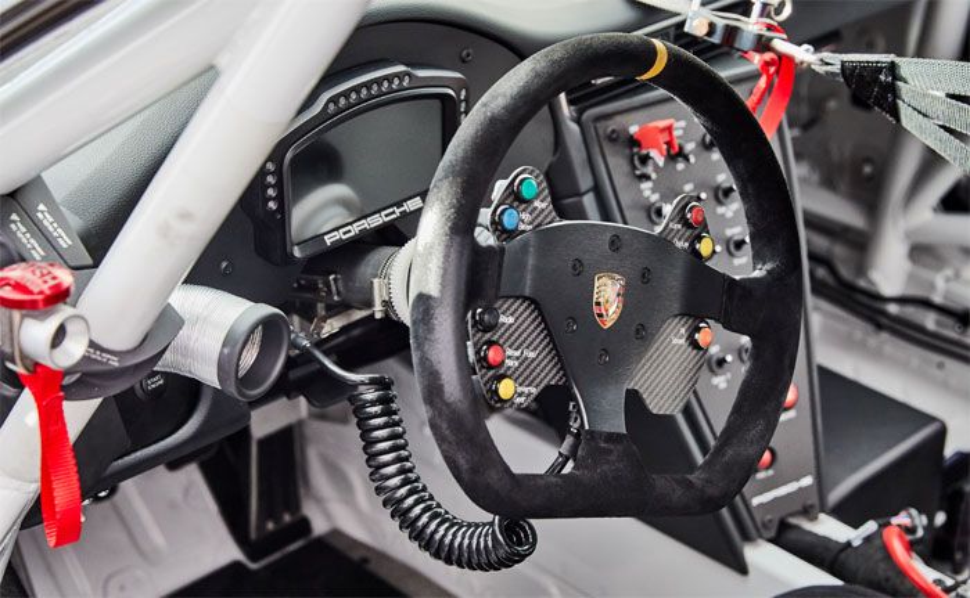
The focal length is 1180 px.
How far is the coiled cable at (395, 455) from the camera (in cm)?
117.7
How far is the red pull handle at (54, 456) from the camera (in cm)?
97.7
